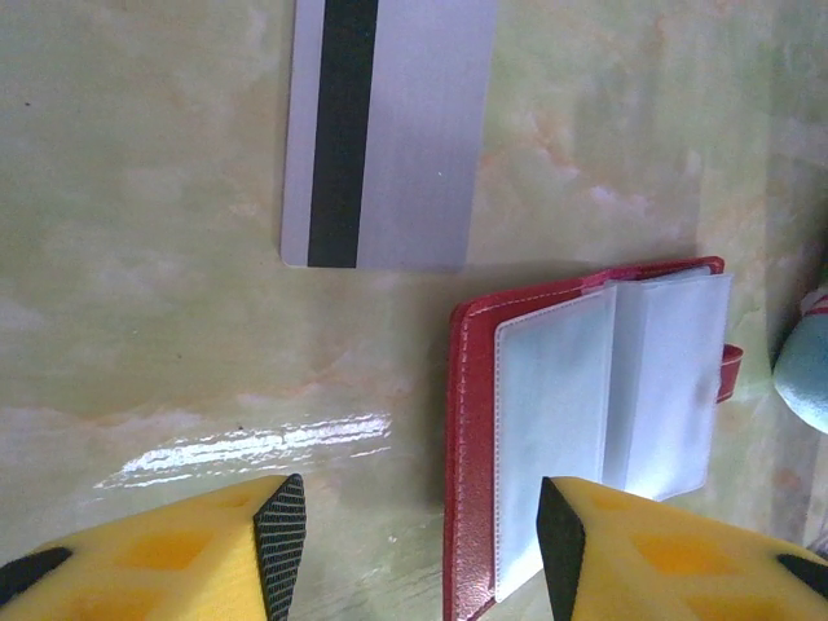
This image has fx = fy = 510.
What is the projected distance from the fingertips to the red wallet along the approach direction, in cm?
~4.5 cm.
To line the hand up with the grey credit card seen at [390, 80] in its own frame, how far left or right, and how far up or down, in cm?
0.8 cm left, then 6.1 cm up.
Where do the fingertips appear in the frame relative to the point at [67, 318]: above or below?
Below.
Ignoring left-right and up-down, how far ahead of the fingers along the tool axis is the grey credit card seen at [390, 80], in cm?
~6.1 cm.
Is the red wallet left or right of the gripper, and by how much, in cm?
1.4 cm right.
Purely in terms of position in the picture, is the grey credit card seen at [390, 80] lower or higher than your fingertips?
Higher.
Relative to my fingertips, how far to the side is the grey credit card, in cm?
0.8 cm left.
